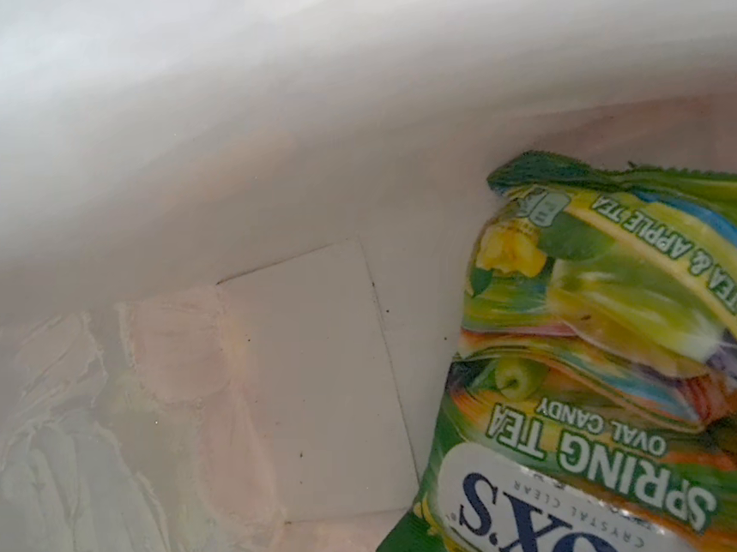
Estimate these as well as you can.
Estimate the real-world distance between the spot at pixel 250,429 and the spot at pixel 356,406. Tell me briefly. About 0.051 m, straight-line.
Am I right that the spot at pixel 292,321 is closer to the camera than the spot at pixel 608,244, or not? no
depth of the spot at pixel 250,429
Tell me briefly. Close to 0.260 m.
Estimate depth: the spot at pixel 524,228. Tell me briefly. The spot at pixel 524,228 sits about 0.198 m away.
